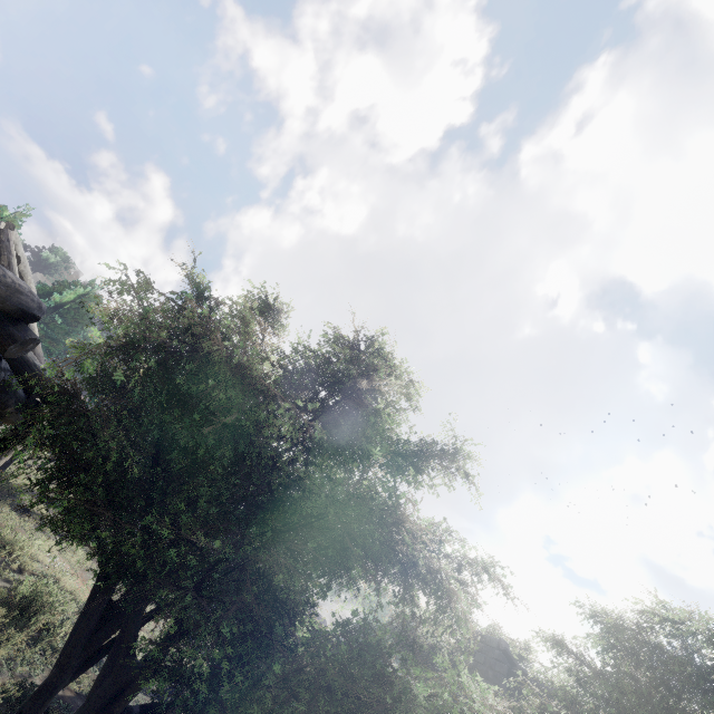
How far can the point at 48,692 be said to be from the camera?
4.66 meters

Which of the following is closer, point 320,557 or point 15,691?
point 320,557

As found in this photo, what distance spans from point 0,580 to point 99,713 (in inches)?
380

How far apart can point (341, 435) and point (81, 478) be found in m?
3.86

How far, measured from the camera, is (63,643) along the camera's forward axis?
9508mm

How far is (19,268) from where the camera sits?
47.5ft

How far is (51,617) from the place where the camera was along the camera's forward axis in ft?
31.9

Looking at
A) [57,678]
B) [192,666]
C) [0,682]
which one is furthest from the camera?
[0,682]

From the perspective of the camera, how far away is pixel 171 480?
15.9 feet

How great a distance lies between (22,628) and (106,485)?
26.7 feet

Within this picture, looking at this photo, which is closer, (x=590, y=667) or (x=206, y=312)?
(x=206, y=312)

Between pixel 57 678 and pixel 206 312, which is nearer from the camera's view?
pixel 206 312

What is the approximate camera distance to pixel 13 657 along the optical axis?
8219mm

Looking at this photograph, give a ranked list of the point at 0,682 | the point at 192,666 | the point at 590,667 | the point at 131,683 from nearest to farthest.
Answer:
the point at 192,666
the point at 131,683
the point at 590,667
the point at 0,682

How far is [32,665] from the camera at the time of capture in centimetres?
845

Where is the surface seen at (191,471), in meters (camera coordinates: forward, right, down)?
(4.88, -2.26, 1.56)

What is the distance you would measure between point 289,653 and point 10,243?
16221 mm

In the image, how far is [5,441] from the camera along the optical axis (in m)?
7.16

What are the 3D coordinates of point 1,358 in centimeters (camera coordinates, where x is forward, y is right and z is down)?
(477, -475, 2)

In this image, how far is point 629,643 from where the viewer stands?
7.05 metres

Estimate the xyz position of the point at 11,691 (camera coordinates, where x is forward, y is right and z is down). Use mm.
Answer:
(7141, -6906, 6683)

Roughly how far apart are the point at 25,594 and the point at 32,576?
1689mm

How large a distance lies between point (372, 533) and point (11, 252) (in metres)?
15.9
